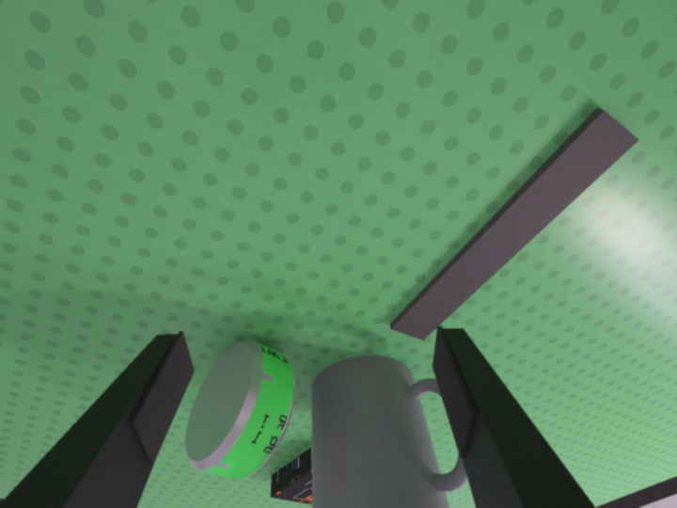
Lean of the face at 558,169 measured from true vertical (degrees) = 90°
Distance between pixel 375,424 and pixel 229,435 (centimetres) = 10.0 centimeters
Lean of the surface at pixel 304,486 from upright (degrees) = 90°
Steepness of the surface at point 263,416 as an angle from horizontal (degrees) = 56°
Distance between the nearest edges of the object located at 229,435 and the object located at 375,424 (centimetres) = 4.3 centimeters
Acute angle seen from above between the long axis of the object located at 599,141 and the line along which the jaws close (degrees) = 59°
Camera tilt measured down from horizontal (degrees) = 51°
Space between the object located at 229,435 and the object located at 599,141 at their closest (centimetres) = 7.7 centimeters
